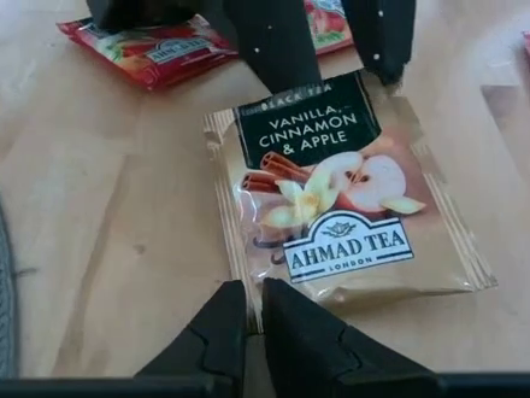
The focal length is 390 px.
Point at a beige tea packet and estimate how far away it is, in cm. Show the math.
Location: (345, 223)
Endpoints: (223, 219), (441, 175)
Apparent span = √((441 - 223)² + (219 - 175)²) = 222 px
Actual span ≈ 6.1 cm
Depth = focal length × actual span / apparent span = 390 × 6.1 / 222 = 10.7 cm
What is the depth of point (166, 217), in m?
0.11
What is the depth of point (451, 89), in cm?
13.4
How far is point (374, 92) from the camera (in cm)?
12.2
